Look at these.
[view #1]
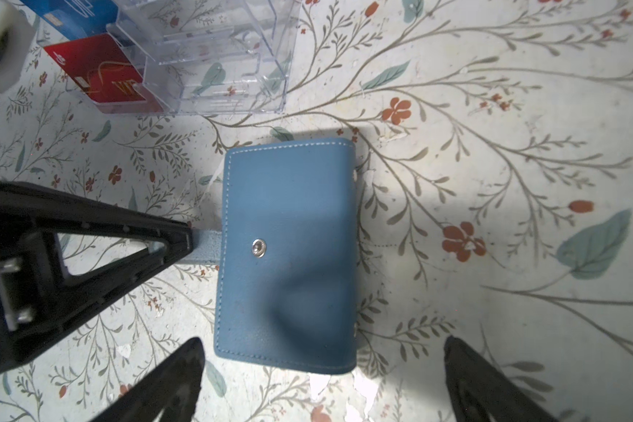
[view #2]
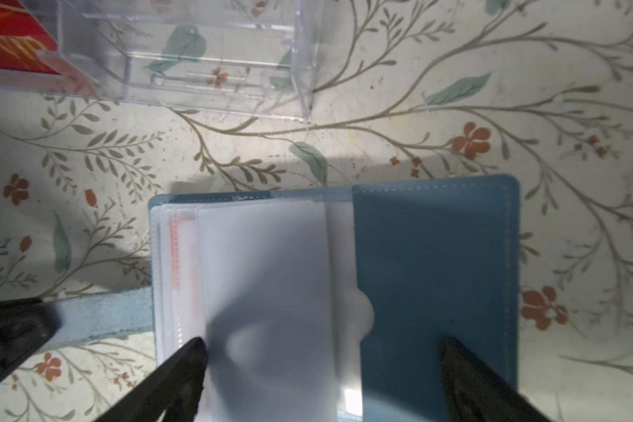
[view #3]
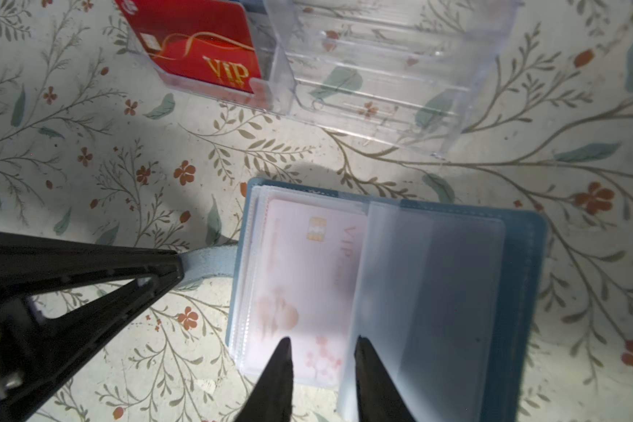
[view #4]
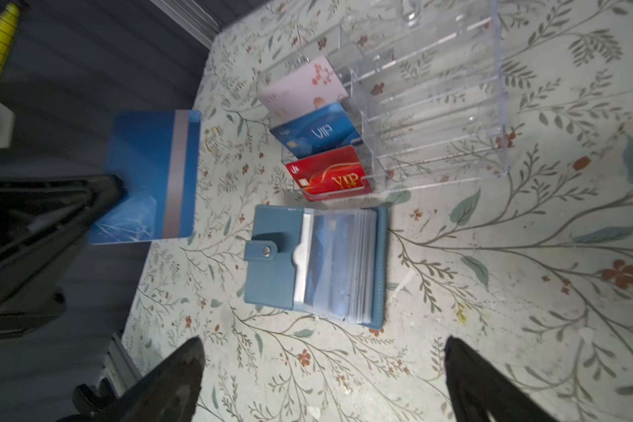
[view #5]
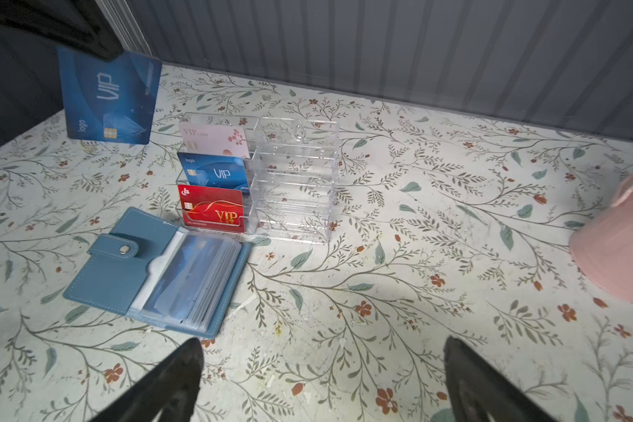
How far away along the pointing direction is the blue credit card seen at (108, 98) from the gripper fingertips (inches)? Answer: 5.4 inches
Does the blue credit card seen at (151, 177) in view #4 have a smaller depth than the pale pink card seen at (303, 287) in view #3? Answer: no
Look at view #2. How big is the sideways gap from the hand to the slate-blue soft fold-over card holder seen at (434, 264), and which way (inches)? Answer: right by 1.6 inches
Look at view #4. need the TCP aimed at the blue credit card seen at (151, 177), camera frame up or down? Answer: up
